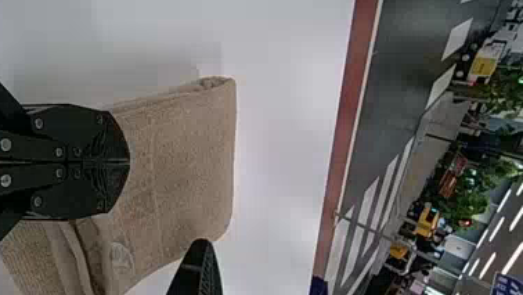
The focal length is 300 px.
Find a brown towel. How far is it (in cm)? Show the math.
Position in the image: (78, 262)
Edges: (12, 278), (234, 124)
Apparent size = sqrt((234 - 12)^2 + (278 - 124)^2) = 270 px
Actual size: about 20.7 cm
Depth = focal length * actual size / apparent size = 300 * 20.7 / 270 = 23.0 cm
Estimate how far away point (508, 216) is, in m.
8.061
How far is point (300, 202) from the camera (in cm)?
58.6
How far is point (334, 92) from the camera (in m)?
0.529
